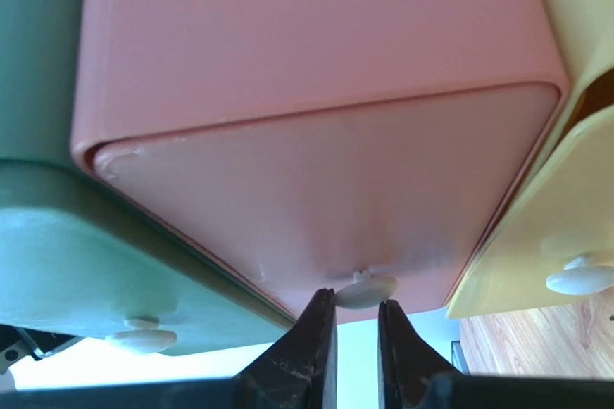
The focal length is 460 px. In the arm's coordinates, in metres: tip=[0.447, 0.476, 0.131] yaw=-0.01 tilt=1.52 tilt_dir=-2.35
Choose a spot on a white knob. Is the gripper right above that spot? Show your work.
White knob: at (366, 287)
Spot straight below the gripper: (363, 304)
Error right in the picture ≈ -0.008 m
Error up in the picture ≈ 0.011 m
Picture right, in the arm's axes = (cos(yaw), sin(yaw)) = (cos(-0.01), sin(-0.01)) = (1.000, -0.010)
Picture up, in the arm's axes = (-sin(yaw), cos(yaw)) = (0.010, 1.000)
Move = error right × picture right + error up × picture up = -0.008 × (1.000, -0.010) + 0.011 × (0.010, 1.000) = (-0.008, 0.011) m
Target = tip + move = (0.447, 0.476) + (-0.008, 0.011) = (0.439, 0.487) m
Length of the move = √((-0.008)² + 0.011²) = 0.014 m
Lined up (within 0.02 m)? 0.014 < 0.02, so yes
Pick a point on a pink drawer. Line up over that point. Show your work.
Pink drawer: at (344, 191)
Spot straight below the gripper: (363, 304)
Error right in the picture ≈ -0.036 m
Error up in the picture ≈ 0.059 m
Picture right, in the arm's axes = (cos(yaw), sin(yaw)) = (cos(-0.01), sin(-0.01)) = (1.000, -0.010)
Picture up, in the arm's axes = (-sin(yaw), cos(yaw)) = (0.010, 1.000)
Move = error right × picture right + error up × picture up = -0.036 × (1.000, -0.010) + 0.059 × (0.010, 1.000) = (-0.035, 0.059) m
Target = tip + move = (0.447, 0.476) + (-0.035, 0.059) = (0.412, 0.535) m
Length of the move = √((-0.035)² + 0.059²) = 0.069 m
Already lined up (within 0.02 m)? 0.069 ≥ 0.02, so no
